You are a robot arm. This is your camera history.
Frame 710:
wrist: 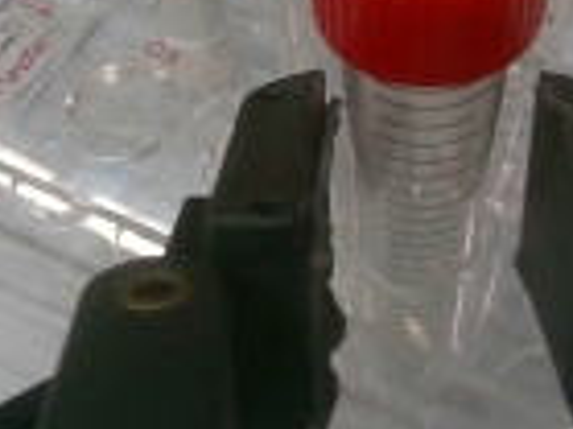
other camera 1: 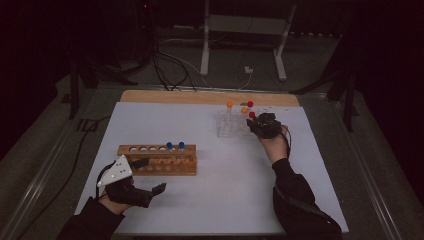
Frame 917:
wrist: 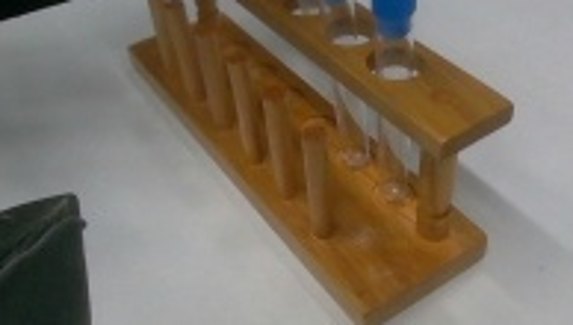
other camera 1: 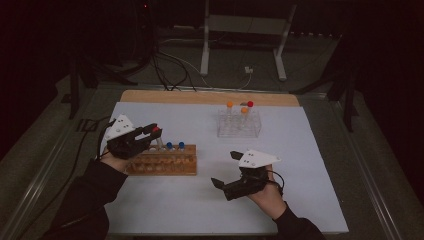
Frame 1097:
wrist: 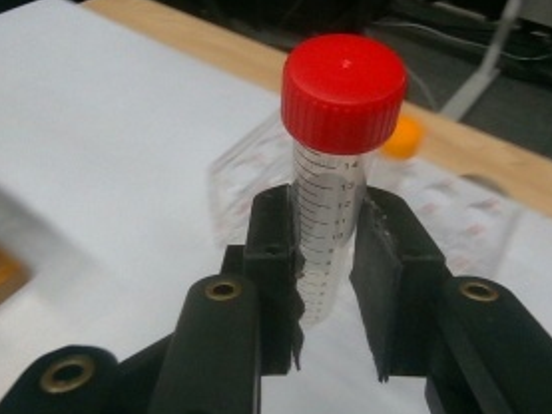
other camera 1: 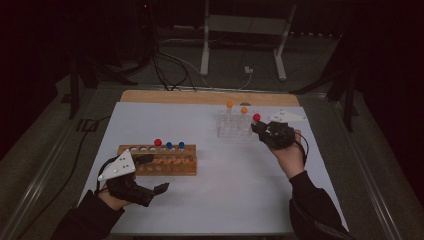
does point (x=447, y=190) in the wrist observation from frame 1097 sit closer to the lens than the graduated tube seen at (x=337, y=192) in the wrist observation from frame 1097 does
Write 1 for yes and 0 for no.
0
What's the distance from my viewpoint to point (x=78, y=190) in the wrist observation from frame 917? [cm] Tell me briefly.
33cm.
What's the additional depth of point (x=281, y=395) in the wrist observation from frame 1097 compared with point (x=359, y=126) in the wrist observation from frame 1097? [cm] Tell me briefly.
Just about 17cm.
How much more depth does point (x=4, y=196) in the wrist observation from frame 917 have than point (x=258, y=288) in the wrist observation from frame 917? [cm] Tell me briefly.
6cm, approximately.
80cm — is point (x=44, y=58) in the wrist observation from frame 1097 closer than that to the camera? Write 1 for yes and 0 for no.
1
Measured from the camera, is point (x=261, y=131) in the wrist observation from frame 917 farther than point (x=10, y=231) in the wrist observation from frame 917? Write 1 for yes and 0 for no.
1
